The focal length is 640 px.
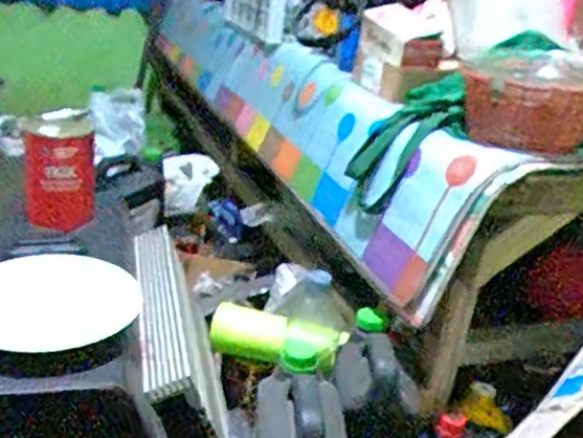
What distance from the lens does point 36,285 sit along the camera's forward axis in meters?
0.841

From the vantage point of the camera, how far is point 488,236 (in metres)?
0.818

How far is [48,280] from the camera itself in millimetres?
845

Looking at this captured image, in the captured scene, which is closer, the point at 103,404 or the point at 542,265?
the point at 103,404

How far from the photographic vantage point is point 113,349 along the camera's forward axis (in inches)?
26.58

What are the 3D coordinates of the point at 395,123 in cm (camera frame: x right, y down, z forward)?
(15.5, -14.3, 95.9)

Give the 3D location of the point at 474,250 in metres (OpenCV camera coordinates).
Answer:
(0.234, 0.041, 0.826)

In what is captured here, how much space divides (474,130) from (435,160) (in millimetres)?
87

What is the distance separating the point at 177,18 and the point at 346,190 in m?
0.995

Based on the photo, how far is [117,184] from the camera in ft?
4.751

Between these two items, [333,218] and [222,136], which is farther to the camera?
[222,136]

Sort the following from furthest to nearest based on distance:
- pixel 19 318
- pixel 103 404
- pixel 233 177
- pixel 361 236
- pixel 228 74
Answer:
pixel 233 177 > pixel 228 74 > pixel 361 236 > pixel 19 318 > pixel 103 404

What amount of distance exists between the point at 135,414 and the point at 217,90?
100.6cm

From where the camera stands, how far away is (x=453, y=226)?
0.824 meters

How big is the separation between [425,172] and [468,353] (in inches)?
11.36

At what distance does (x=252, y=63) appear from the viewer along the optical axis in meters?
1.490

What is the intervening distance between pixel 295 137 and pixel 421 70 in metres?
0.301

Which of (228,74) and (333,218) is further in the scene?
(228,74)

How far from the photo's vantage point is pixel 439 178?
2.793 ft

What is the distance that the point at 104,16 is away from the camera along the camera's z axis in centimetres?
163.8

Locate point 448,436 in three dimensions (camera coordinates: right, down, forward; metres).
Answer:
(0.226, 0.314, 0.930)

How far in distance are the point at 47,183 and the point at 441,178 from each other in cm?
53.2

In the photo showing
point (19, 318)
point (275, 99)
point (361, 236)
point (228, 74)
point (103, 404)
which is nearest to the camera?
point (103, 404)
